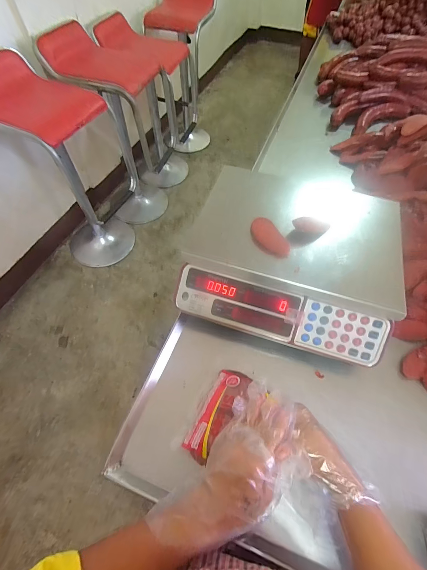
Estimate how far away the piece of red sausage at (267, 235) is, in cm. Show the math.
Edge pixels: (253, 219), (286, 257)
Real span ≈ 8.3 cm
Span in the image = √((286 − 253)² + (257 − 219)²) = 50 px
Focal length ≈ 260 px
Depth = focal length × real span ÷ span in the image = 260 × 8.3 ÷ 50 = 43.2 cm
